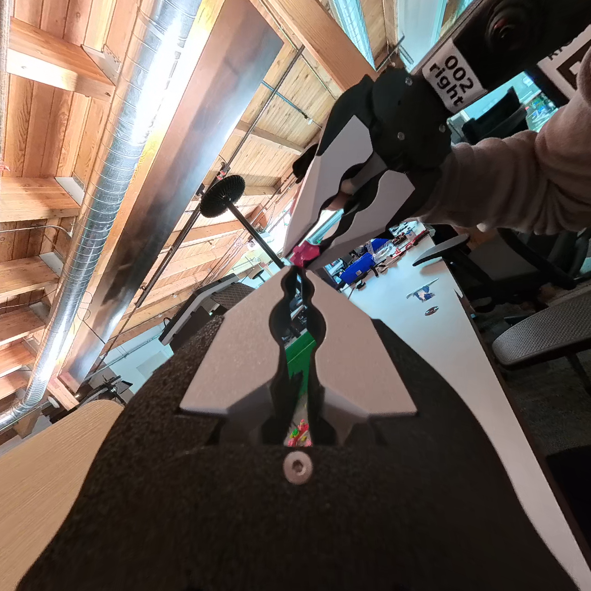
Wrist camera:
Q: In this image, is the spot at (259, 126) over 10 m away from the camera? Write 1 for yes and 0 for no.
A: 0
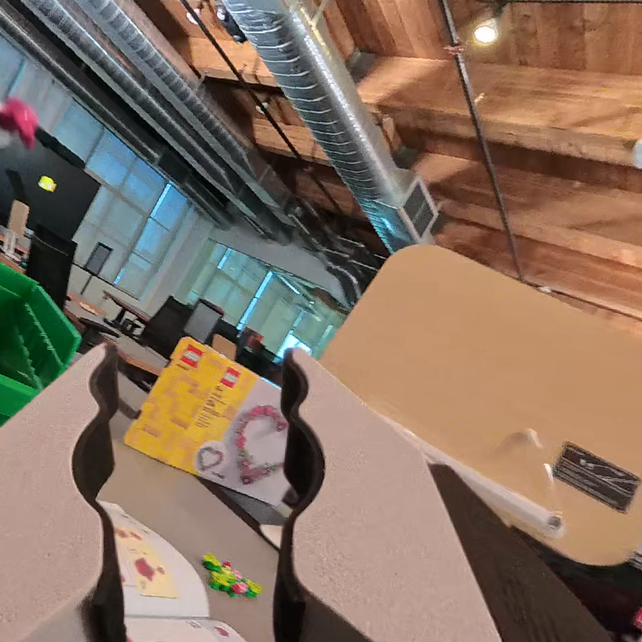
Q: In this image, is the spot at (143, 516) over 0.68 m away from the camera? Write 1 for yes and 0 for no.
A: 0
